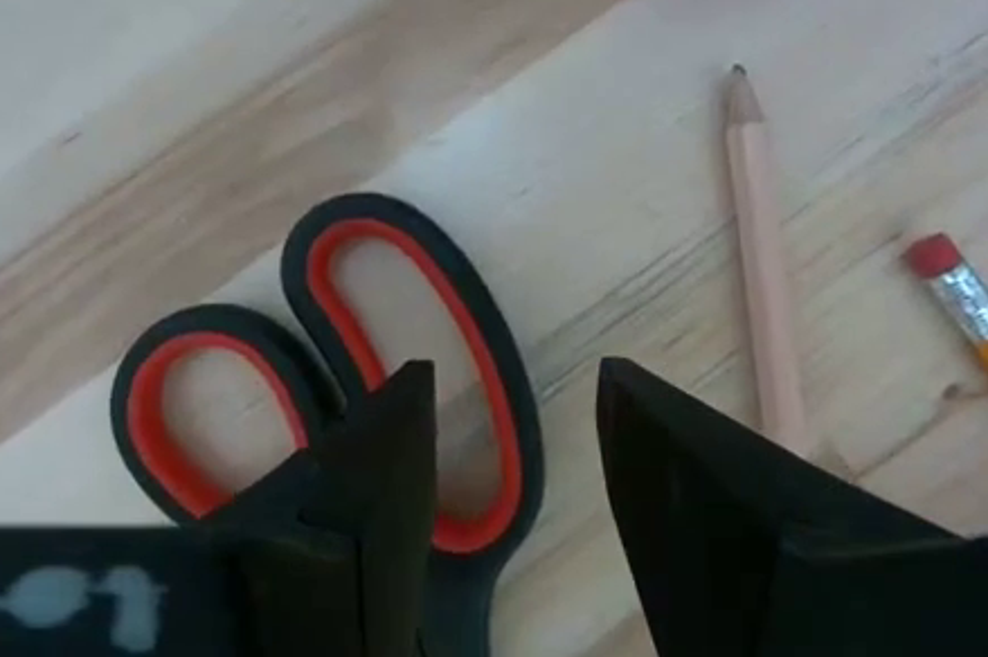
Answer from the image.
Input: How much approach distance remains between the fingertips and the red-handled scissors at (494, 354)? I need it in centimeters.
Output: 2.3
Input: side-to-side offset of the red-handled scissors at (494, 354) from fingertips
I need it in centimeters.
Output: left: 0.4
